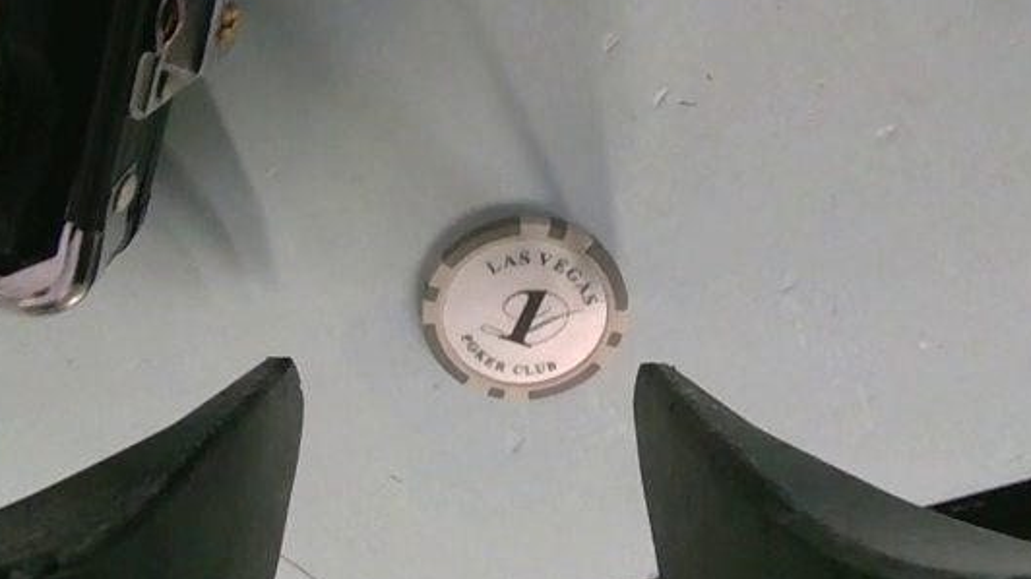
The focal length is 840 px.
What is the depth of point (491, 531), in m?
0.193
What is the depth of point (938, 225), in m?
0.158
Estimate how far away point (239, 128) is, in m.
0.146
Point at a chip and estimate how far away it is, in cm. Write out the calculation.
Location: (526, 289)
Edges: (423, 315), (626, 300)
Size in pixels = sqrt((626 - 423)**2 + (315 - 300)**2) = 204 px
True size ~ 4.0 cm
Distance from the camera = focal length * true size / size in pixels = 840 * 4.0 / 204 = 16.5 cm
